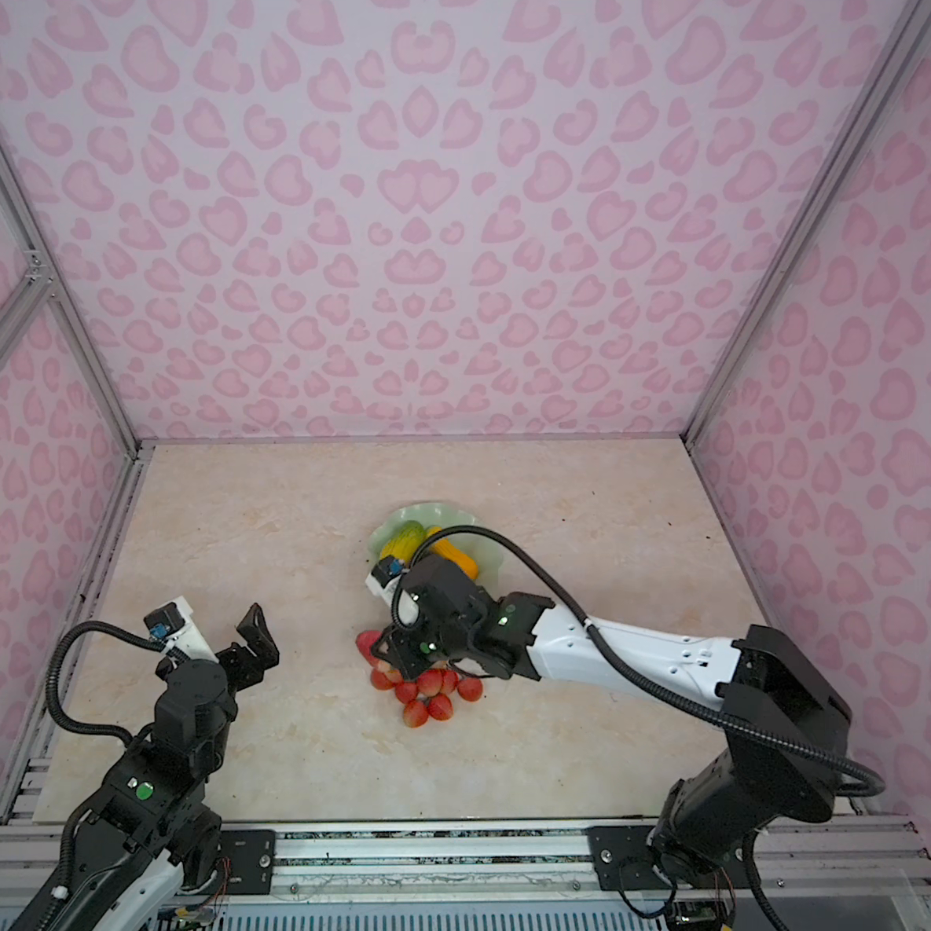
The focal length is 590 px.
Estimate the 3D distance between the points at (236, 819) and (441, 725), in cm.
30.7
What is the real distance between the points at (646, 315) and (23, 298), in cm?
103.2
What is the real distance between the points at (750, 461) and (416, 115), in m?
0.839
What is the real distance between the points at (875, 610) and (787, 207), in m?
0.614
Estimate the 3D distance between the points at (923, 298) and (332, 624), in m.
0.930
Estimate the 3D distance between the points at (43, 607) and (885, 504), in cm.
128.6
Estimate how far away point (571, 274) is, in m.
0.995
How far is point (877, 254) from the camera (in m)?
0.813
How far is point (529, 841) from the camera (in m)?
0.773
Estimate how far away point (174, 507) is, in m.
1.138
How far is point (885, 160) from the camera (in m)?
0.793
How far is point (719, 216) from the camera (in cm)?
92.1
